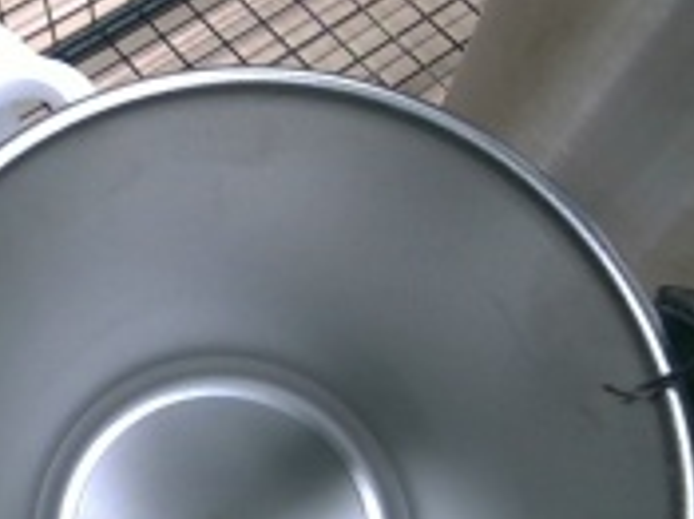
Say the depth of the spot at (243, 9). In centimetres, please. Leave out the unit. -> 25.2
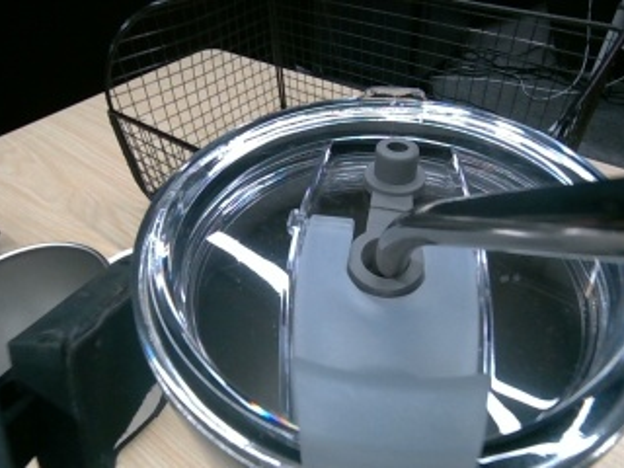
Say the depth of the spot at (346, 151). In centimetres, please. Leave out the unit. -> 11.5
